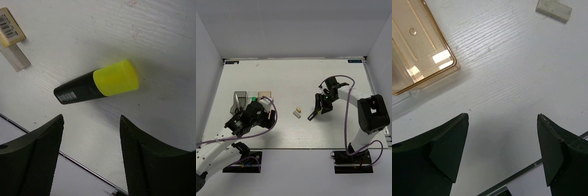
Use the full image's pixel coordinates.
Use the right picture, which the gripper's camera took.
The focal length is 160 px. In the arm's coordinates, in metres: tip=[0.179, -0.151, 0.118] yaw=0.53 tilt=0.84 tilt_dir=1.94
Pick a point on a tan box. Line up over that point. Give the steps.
Tan box: at (413, 45)
Where the gripper would land: (492, 105)
Error right in the image ≈ -0.116 m
Error up in the image ≈ 0.090 m
Image right, in the arm's axes = (cos(yaw), sin(yaw)) = (cos(0.53), sin(0.53)) = (0.863, 0.506)
Image up, in the arm's axes = (-sin(yaw), cos(yaw)) = (-0.506, 0.863)
Move = error right · image right + error up · image up = -0.116 · (0.863, 0.506) + 0.090 · (-0.506, 0.863) = (-0.146, 0.019) m
New position = tip + move = (0.179, -0.151) + (-0.146, 0.019) = (0.033, -0.132) m
Distance to move = √((-0.146)² + 0.019²) = 0.147 m
Lined up already (within 0.02 m)? 0.147 ≥ 0.02, so no
